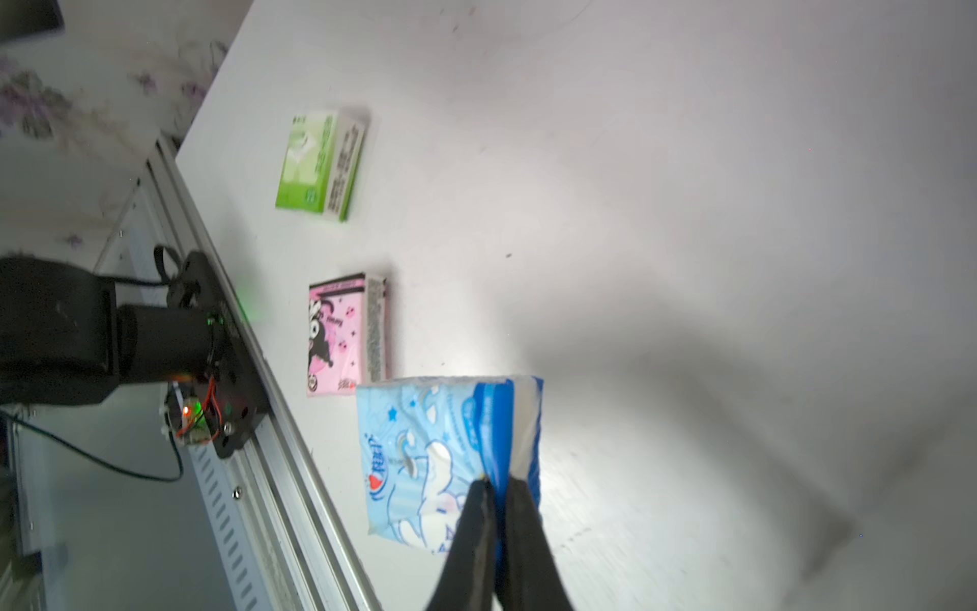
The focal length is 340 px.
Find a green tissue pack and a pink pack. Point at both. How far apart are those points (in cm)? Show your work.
Green tissue pack: pixel (327, 134), depth ≈ 24.4 cm
Pink pack: pixel (347, 302), depth ≈ 21.5 cm
Offset in the image plane ≈ 11.5 cm
Depth offset = 24.4 − 21.5 = 2.9 cm
Straight-line distance = √(offset in the image plane² + depth offset²) = √(11.5² + 2.9²) = 11.9 cm
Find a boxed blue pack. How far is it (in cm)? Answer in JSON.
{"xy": [446, 431], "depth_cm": 10.2}
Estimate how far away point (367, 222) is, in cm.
25.3
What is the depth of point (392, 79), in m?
0.26
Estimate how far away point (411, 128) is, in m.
0.24
